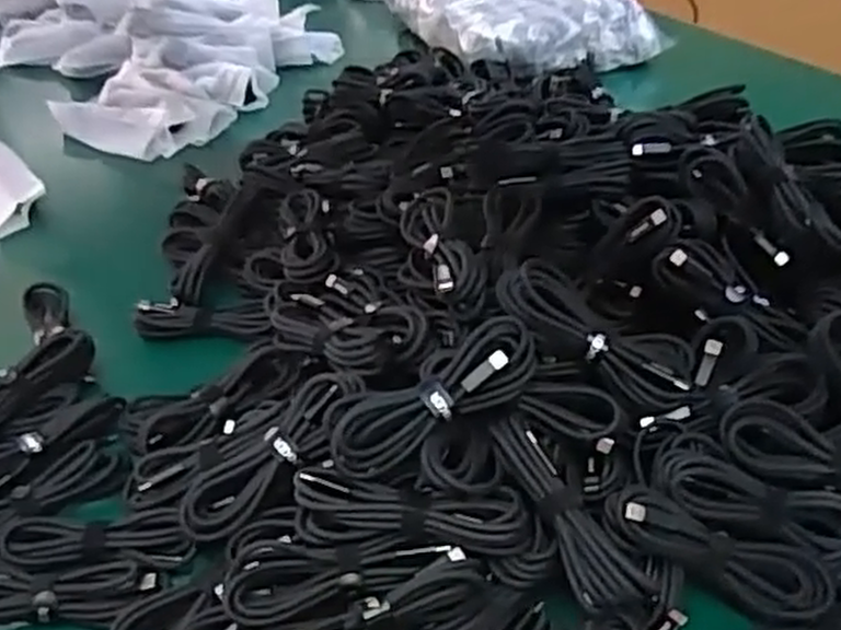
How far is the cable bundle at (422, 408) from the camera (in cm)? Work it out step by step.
Edges: (335, 466), (535, 342)
Real span: about 11.9 cm
Apparent span = sqrt((535 - 335)^2 + (466 - 342)^2) = 235 px
Focal length: about 850 px
Distance = focal length * real span / apparent span = 850 * 11.9 / 235 = 43.0 cm
